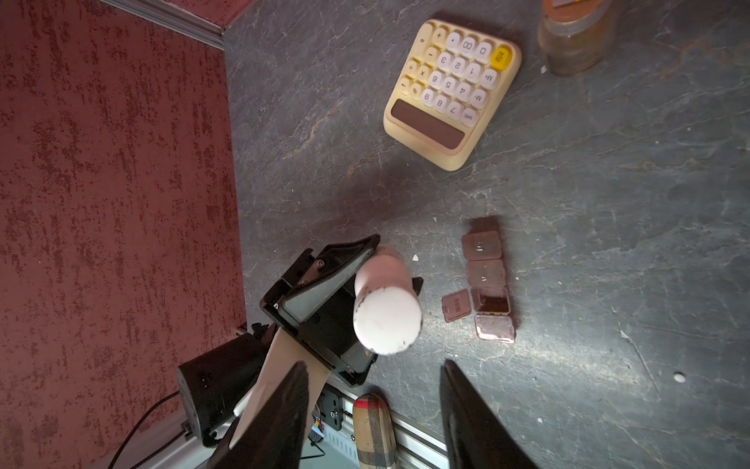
**Sideways, where's the calculator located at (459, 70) compared to the fingertips? Tell me briefly.**
For the calculator: 10.0 cm right.

**What's the approach-axis offset to the calculator from the fingertips? Tell me briefly.**
Around 26.3 cm to go.

**Where does the calculator lie vertically with respect to the gripper's line of approach, according to the wrist camera? Tell me briefly.**
That's 10.1 cm up, gripper frame.

